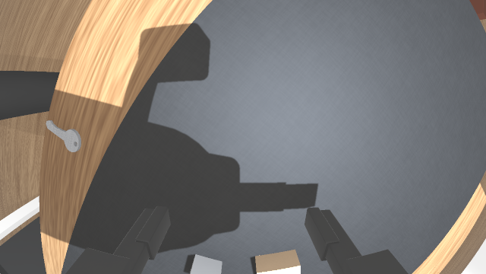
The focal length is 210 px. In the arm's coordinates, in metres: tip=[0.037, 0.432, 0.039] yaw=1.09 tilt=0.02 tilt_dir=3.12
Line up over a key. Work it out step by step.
Key: at (67, 136)
Going straight down, the gripper lands at: (238, 196)
Offset right in the image ≈ -0.138 m
Offset up in the image ≈ 0.041 m
Image right, in the arm's axes = (cos(yaw), sin(yaw)) = (cos(1.09), sin(1.09)) = (0.462, 0.887)
Image up, in the arm's axes = (-sin(yaw), cos(yaw)) = (-0.887, 0.462)
Move = offset right × image right + offset up × image up = -0.138 × (0.462, 0.887) + 0.041 × (-0.887, 0.462) = (-0.100, -0.103) m
Goal = tip + move = (0.037, 0.432) + (-0.100, -0.103) = (-0.063, 0.329) m
Length of the move = √((-0.100)² + (-0.103)²) = 0.144 m
Already lined up (within 0.02 m)? 0.144 ≥ 0.02, so no
